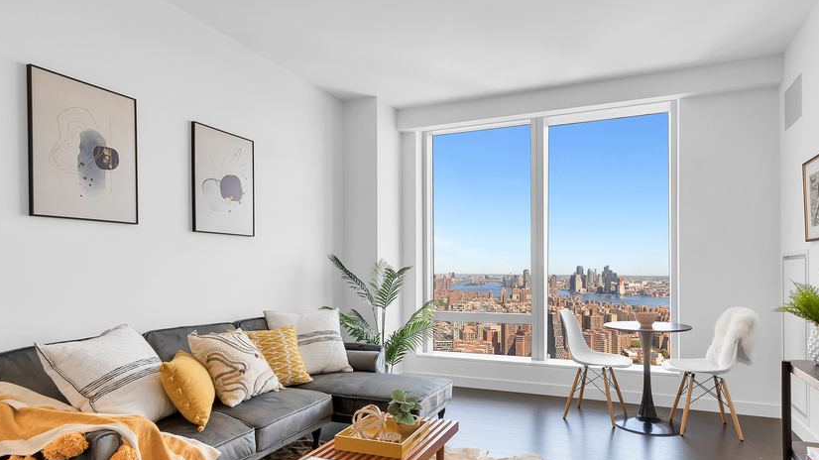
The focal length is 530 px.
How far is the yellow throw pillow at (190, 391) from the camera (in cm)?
252.9
